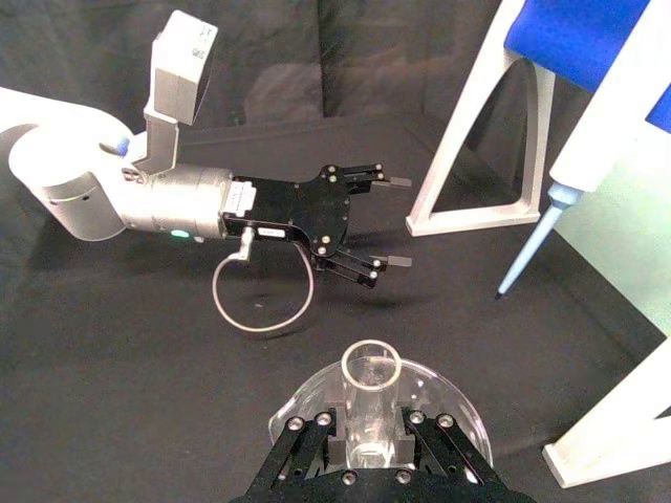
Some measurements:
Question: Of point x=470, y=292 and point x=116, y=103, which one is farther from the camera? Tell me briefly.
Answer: Point x=116, y=103.

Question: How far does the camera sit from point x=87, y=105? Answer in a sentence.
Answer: The camera is 0.646 m from point x=87, y=105.

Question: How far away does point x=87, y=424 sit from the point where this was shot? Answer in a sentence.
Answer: It's 0.307 m away.

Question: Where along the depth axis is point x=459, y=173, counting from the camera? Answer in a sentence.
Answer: Point x=459, y=173 sits about 0.585 m away.

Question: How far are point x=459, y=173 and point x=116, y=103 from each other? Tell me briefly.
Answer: Roughly 0.544 m in a straight line.

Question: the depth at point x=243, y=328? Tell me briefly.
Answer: 0.342 m.

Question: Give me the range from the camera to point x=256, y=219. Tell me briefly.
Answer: Roughly 0.315 m.

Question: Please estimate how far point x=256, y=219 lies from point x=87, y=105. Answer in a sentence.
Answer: That's roughly 0.512 m.

